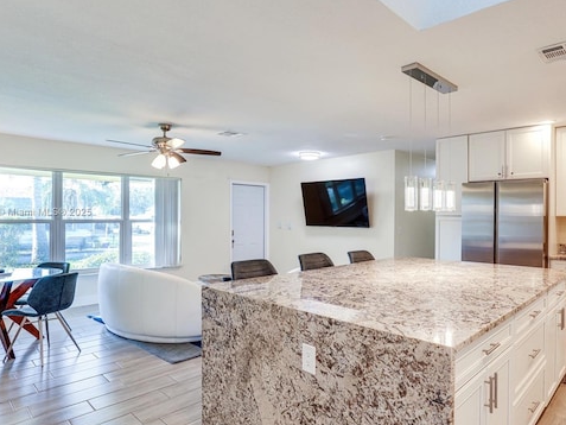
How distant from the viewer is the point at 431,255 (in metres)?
6.62

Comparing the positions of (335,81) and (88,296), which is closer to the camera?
(335,81)

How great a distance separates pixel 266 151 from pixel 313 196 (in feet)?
4.43

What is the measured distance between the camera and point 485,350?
5.06 feet

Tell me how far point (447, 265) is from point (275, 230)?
190 inches

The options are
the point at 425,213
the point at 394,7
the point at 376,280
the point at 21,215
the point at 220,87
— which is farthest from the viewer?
the point at 425,213

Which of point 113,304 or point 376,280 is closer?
point 376,280

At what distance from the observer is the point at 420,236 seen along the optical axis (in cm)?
640

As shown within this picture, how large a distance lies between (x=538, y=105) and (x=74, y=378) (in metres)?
4.77

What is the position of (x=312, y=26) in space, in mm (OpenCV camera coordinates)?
(172, -1032, 2060)

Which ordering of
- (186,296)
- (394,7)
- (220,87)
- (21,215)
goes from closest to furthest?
(394,7), (220,87), (186,296), (21,215)

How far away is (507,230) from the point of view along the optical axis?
414 cm

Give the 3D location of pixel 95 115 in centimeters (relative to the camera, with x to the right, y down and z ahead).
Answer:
(-195, -102, 414)

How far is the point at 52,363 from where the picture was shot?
363 cm

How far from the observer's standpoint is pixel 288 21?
2.02 meters

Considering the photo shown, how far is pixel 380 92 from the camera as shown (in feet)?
10.2

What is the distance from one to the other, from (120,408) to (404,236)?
468 centimetres

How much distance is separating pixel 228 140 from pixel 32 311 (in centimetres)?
297

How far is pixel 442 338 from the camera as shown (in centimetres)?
134

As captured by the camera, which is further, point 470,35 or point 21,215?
point 21,215

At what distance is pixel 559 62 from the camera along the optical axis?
2334 mm

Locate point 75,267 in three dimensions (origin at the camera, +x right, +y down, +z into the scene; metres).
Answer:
(-3.08, 0.83, 5.91)

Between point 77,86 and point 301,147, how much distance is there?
3.23 metres
